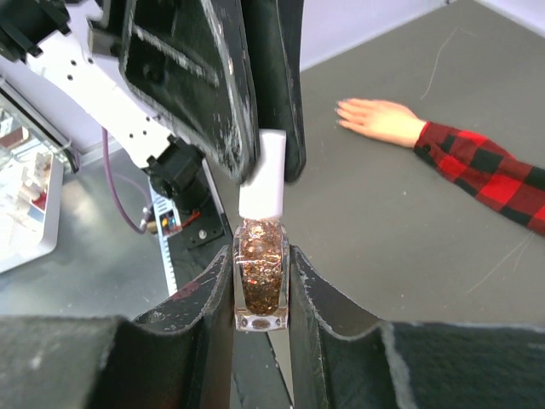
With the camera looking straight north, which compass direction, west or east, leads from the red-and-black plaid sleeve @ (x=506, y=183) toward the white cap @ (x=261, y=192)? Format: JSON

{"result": "west"}

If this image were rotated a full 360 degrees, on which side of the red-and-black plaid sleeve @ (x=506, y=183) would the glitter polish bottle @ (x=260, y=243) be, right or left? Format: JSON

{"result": "left"}

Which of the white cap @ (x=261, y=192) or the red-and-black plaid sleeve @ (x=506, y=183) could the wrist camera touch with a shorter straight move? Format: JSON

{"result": "the white cap"}

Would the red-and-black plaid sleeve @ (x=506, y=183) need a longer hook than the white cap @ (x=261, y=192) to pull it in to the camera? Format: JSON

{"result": "yes"}

